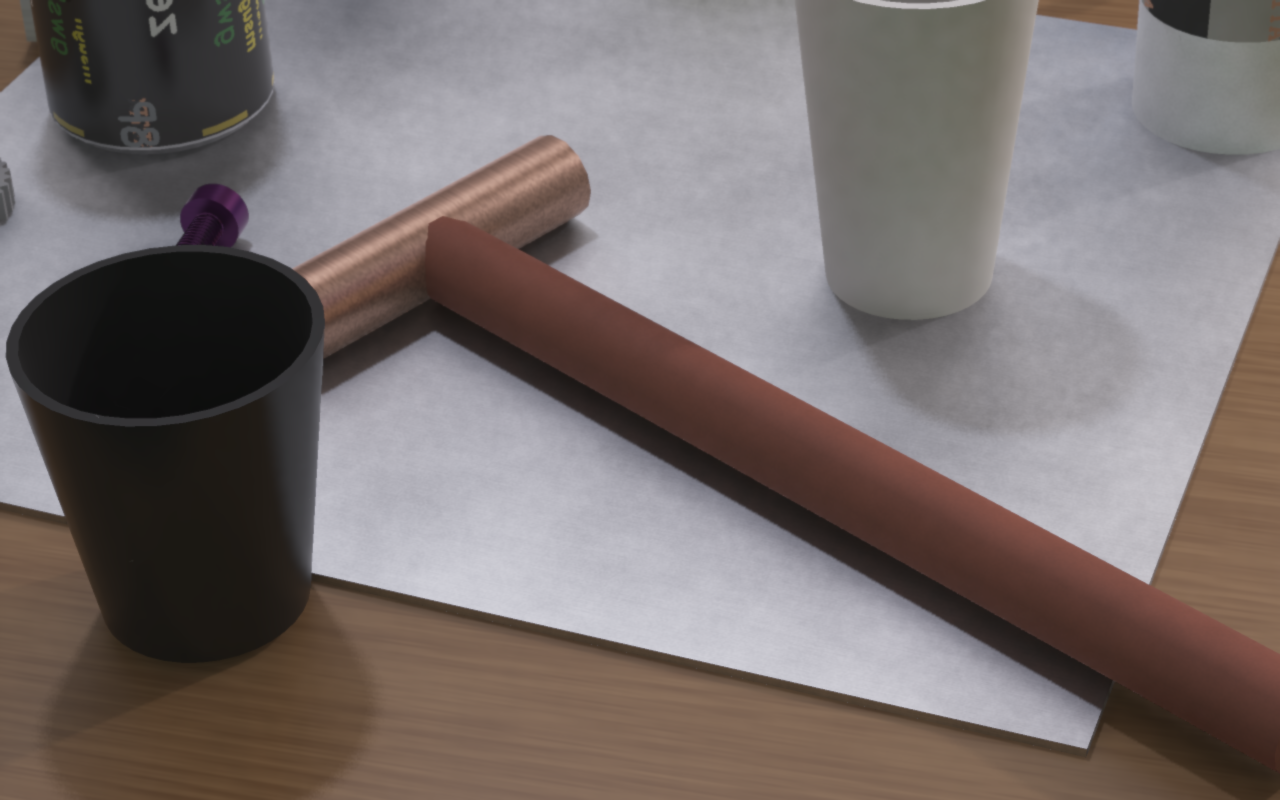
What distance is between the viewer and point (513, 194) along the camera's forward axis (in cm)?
87.3

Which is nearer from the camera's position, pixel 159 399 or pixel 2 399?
pixel 159 399

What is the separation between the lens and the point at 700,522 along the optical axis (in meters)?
0.780

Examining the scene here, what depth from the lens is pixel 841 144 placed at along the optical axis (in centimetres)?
82.3

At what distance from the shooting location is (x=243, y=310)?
0.747 m

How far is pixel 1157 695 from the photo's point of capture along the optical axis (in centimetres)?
70.3

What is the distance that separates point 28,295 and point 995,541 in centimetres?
31.6

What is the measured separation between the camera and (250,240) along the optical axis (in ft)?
2.951

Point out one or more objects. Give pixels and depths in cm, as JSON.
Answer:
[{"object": "cup", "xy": [188, 487], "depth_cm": 69.8}]

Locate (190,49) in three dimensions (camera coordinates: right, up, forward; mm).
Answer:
(-141, 110, 921)

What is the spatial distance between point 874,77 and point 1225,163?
0.168 m

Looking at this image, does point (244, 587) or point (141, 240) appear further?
point (141, 240)

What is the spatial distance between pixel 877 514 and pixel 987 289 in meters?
0.135

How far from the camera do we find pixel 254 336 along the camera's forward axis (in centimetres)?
74.9

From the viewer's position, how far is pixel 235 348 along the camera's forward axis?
753 millimetres

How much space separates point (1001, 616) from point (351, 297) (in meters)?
0.217

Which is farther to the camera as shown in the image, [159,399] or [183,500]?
[159,399]

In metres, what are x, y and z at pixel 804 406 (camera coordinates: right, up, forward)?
(0.044, -0.002, 0.779)
